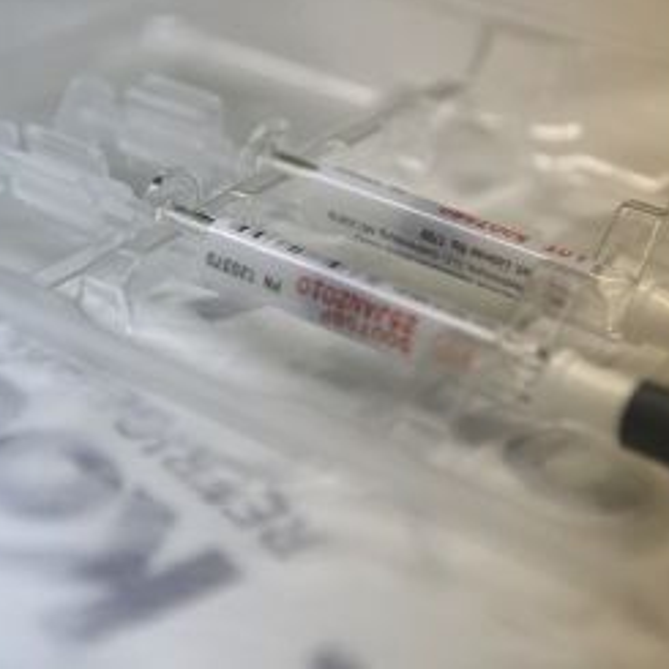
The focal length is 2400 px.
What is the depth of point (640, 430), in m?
0.26
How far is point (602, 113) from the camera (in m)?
0.37
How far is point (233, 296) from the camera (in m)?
0.30
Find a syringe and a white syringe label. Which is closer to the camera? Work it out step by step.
Syringe: at (446, 339), depth: about 27.8 cm
White syringe label: at (430, 233), depth: about 31.2 cm
Depths: 27.8 < 31.2
Closer to the camera: syringe
